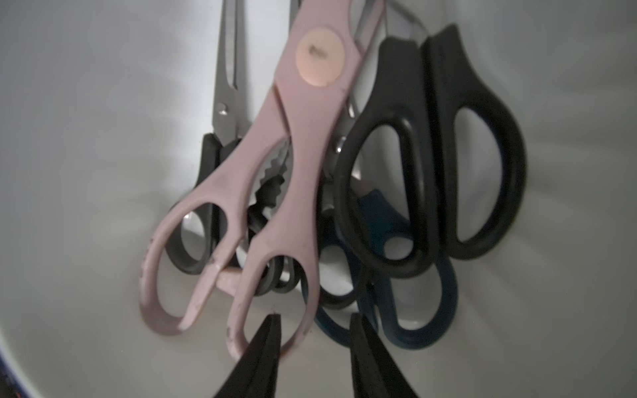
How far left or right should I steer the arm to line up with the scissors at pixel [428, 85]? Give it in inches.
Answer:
right by 1.3 inches
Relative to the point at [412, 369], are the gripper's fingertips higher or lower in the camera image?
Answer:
higher
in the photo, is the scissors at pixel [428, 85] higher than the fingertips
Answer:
yes
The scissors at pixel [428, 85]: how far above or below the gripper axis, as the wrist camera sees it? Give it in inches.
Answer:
up by 3.4 inches
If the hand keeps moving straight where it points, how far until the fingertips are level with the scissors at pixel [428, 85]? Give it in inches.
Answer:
approximately 0.5 inches
